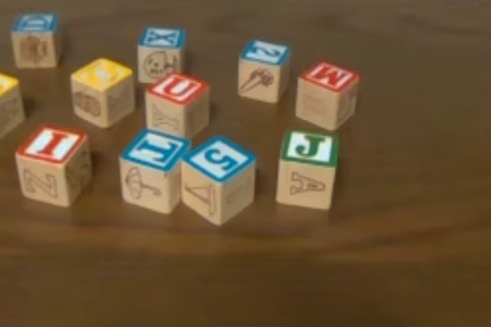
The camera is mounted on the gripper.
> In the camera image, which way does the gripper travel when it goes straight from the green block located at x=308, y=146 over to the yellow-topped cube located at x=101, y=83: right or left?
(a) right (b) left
b
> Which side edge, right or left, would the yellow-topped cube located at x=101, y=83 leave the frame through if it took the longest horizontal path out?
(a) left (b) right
b
